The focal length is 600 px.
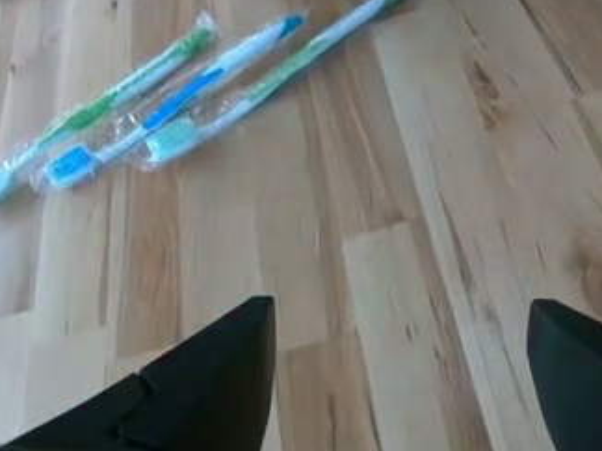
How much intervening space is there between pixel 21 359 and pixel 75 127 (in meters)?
0.147

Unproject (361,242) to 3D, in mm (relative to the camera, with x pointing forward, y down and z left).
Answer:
(300, 8, -31)

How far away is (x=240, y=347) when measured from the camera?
84 millimetres

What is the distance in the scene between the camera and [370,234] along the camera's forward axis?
0.988 ft

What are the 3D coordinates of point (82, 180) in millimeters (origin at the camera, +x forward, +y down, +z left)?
(387, -27, 134)

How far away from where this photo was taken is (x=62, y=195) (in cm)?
38.7

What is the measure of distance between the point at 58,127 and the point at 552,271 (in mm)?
306

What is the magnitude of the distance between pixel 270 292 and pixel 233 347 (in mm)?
220

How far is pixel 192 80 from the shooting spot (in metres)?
0.382

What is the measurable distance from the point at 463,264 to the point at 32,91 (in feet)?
1.102

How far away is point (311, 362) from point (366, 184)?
98mm

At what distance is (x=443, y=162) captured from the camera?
0.307m

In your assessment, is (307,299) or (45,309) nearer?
(307,299)

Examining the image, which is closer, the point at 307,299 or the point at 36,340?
the point at 307,299

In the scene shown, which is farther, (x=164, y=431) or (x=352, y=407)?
(x=352, y=407)

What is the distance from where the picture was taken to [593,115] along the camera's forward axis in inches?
11.45

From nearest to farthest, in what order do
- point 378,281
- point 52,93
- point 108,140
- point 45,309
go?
point 378,281 < point 45,309 < point 108,140 < point 52,93

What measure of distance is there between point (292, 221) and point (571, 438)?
241 millimetres

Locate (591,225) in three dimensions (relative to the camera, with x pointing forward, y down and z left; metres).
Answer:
(0.264, 0.000, -0.133)

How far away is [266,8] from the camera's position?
41.2 centimetres

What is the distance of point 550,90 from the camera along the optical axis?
0.307 metres

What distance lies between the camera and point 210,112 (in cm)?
37.6

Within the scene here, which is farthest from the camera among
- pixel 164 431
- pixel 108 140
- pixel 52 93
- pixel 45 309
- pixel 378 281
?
pixel 52 93
